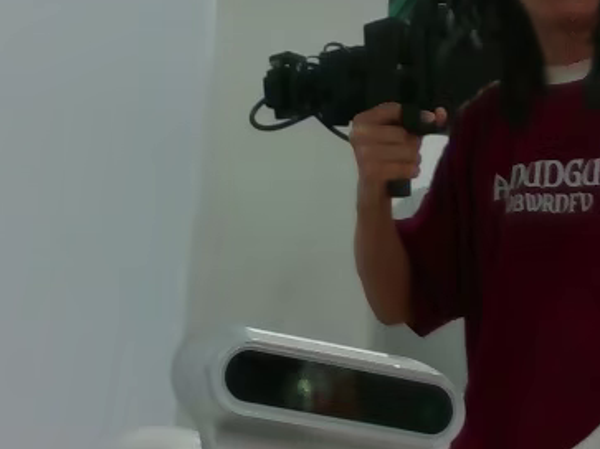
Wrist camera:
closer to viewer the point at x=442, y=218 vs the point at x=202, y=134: the point at x=202, y=134
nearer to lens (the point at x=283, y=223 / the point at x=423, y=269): the point at x=423, y=269
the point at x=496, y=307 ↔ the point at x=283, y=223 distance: 82.6 centimeters
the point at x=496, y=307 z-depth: 114.5 centimeters
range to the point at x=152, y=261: 81.9 centimeters
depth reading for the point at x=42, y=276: 80.0 centimeters
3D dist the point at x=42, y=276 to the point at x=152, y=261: 8.9 centimeters
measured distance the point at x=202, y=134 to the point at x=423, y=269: 45.0 centimeters
